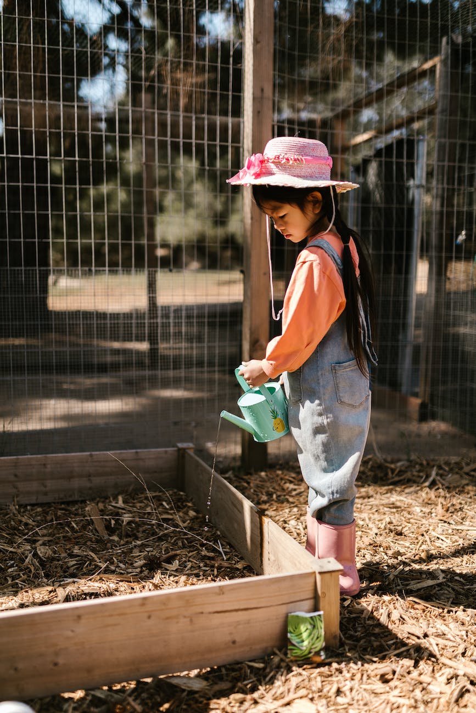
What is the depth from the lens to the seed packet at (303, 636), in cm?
197.9
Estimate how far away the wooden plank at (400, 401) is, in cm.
519.5
